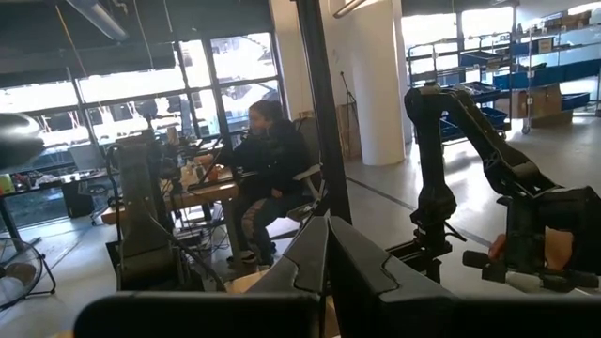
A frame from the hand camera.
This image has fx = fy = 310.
Operator: Nearer to camera: the table at (208, 194), or the point at (449, 209)?
Robot: the point at (449, 209)
Operator: Less than 5 ft between the lens and the point at (75, 281)? True or false?
Robot: false
Operator: Okay, the point at (389, 221) versus the point at (573, 54): which one's closer to the camera?
Robot: the point at (389, 221)
Operator: Can you measure the table at (208, 194) to the point at (76, 259)?
Robot: 8.2 ft
Operator: What distance is the point at (366, 176) from the camera at?
Robot: 14.2 ft
Operator: I need to know which is nearer the camera, the point at (76, 259) or the point at (331, 18).
Robot: the point at (76, 259)
